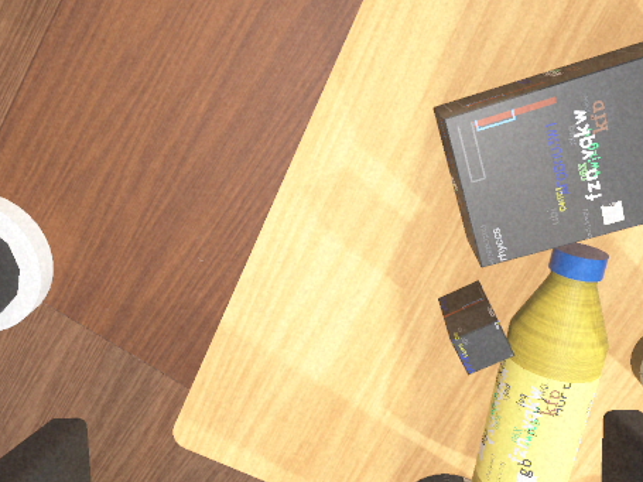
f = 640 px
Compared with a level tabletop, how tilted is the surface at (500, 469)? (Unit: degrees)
45°
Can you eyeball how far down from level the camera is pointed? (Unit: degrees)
72°
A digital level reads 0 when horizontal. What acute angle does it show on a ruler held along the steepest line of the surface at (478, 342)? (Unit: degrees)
0°
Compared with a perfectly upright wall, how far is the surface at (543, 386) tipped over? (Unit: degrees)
68°
